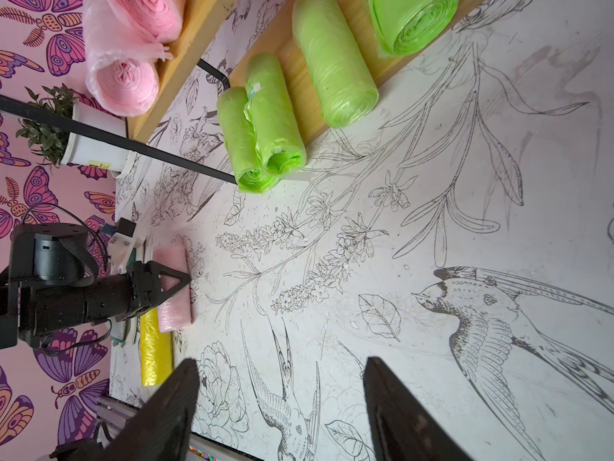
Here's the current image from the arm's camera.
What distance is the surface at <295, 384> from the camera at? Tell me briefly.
30.6 cm.

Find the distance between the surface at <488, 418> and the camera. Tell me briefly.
Depth: 21.0 cm.

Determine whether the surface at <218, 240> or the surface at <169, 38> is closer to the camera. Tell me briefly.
The surface at <169, 38> sits closer.

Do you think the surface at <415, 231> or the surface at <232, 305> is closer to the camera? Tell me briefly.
The surface at <415, 231>.

